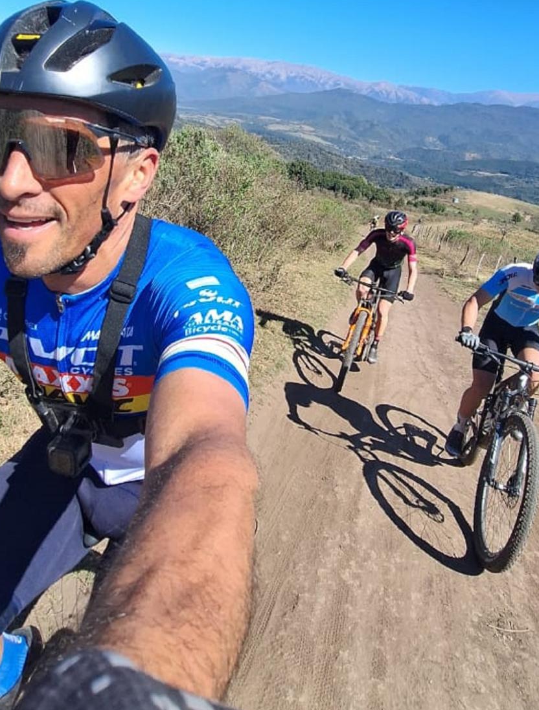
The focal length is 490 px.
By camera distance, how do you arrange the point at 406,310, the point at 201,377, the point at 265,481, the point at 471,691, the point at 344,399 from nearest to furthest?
the point at 201,377
the point at 471,691
the point at 265,481
the point at 344,399
the point at 406,310

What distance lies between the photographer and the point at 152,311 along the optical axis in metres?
1.64

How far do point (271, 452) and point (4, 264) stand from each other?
3.13m

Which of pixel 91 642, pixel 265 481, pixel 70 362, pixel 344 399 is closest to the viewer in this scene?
pixel 91 642

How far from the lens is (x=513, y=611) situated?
10.6 feet

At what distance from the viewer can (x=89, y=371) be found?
173cm

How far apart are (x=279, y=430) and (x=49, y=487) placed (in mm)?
3099

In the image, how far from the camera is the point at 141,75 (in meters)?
1.80

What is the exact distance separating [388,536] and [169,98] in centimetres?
326

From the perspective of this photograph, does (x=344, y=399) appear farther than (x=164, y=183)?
No

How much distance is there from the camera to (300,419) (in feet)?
17.0

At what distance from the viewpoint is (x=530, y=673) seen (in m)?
2.80

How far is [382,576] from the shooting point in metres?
3.32

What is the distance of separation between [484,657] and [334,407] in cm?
312

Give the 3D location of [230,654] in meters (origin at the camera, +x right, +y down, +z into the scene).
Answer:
(-0.06, 0.47, 0.76)

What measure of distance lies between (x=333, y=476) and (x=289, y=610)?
1549 mm

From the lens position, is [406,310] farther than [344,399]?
Yes

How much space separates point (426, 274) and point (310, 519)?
1385 cm

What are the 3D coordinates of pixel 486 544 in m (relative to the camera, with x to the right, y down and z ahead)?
(1.61, 1.41, 3.60)

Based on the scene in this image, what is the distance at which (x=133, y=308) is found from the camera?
1683 millimetres

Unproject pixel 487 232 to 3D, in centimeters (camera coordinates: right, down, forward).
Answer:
(2330, -1315, 5215)

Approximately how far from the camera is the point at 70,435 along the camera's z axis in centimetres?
175

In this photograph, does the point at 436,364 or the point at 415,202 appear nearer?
the point at 436,364
